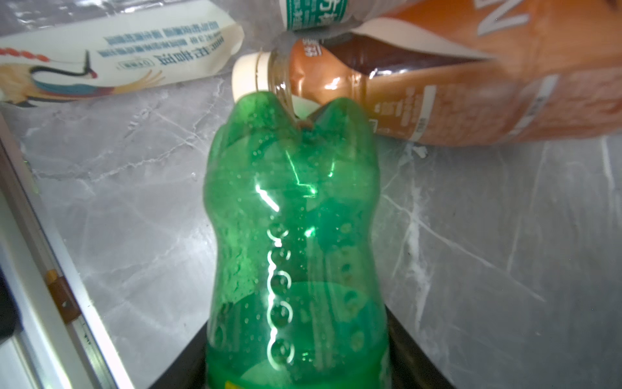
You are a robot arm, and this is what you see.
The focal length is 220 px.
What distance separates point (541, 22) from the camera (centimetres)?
6.2 cm.

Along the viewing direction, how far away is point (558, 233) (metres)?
Estimated at 0.110 m.

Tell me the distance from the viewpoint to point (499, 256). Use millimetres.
Its depth is about 111 mm.

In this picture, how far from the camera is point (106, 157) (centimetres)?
It's roughly 13.0 cm from the lens.

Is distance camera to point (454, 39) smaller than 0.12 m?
yes

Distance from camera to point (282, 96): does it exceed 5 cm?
yes

